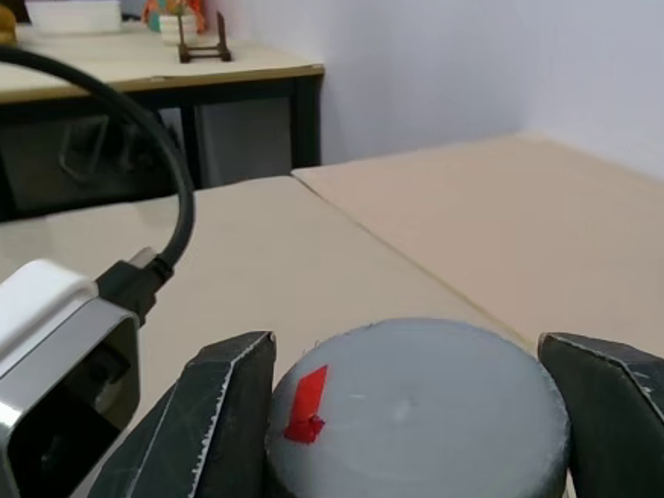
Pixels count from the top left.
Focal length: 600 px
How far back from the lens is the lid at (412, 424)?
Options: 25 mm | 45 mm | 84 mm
84 mm
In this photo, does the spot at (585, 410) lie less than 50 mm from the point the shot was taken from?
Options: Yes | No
No
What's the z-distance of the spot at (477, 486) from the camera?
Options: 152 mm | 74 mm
74 mm
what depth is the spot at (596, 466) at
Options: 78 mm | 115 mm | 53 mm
78 mm
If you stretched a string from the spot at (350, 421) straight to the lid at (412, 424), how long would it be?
9 mm
